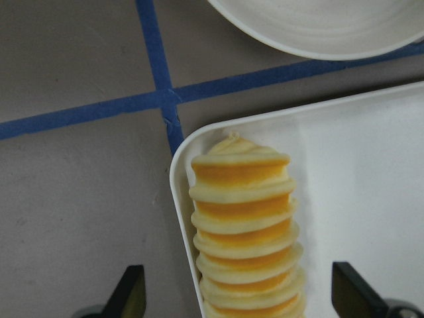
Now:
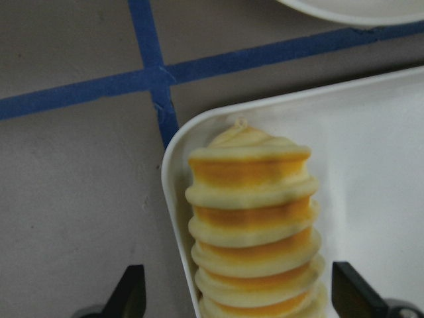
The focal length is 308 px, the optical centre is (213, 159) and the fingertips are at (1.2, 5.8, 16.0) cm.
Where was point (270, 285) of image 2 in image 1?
[257, 266]
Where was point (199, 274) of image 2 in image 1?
[199, 258]
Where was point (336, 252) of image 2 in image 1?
[315, 242]
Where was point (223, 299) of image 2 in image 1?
[219, 277]
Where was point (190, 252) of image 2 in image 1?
[192, 240]
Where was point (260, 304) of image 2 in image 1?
[249, 281]
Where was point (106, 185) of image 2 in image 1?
[124, 185]
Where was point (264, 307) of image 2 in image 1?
[252, 284]
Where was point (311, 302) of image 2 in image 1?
[291, 281]
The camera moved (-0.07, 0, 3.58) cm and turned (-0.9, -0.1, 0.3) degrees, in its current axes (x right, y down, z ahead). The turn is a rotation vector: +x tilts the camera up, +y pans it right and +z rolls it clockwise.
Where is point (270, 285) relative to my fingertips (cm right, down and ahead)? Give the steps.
Match in image 1: (257, 266)
Lens distortion: small
With the camera's turn undone = (257, 266) rotated by (0.9, 0.1, -0.3) degrees = (258, 260)
Disparity in y = 260 - 285 = -25 px
Pixels from centre = 260 - 159 = 101 px
Depth = (focal length * move down - pixels from centre * move ahead) / disparity = (308 * 0 - 101 * 3.58) / (-25) = (0 - 361.58) / (-25) = -361.58 / (-25) = 14.5 cm
Right of the camera = (x - centre x) * depth / focal length = (270 - 213) * 14.5 / 308 = 2.7 cm
Down from the camera = (y - centre y) * depth / focal length = (285 - 159) * 14.5 / 308 = 5.9 cm
From the fingertips = (right, down, depth) - fingertips = (2.7, 5.9, 14.5) - (1.2, 5.8, 16.0) = (1.5, 0.1, -1.5) cm
Is that point where the fingertips would close? yes
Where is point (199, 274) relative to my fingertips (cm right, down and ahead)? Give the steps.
Match in image 1: (199, 258)
Lens distortion: small
With the camera's turn undone = (199, 258) rotated by (0.9, 0.1, -0.3) degrees = (200, 253)
Disparity in y = 253 - 274 = -21 px
Pixels from centre = 253 - 159 = 94 px
Depth = (focal length * move down - pixels from centre * move ahead) / disparity = (308 * 0 - 94 * 3.58) / (-21) = (0 - 336.52) / (-21) = -336.52 / (-21) = 16.0 cm
Right of the camera = (x - centre x) * depth / focal length = (199 - 213) * 16.0 / 308 = -0.7 cm
Down from the camera = (y - centre y) * depth / focal length = (274 - 159) * 16.0 / 308 = 6.0 cm
From the fingertips = (right, down, depth) - fingertips = (-0.7, 6.0, 16.0) - (1.2, 5.8, 16.0) = (-1.9, 0.2, 0.0) cm
Is that point where the fingertips would close? yes
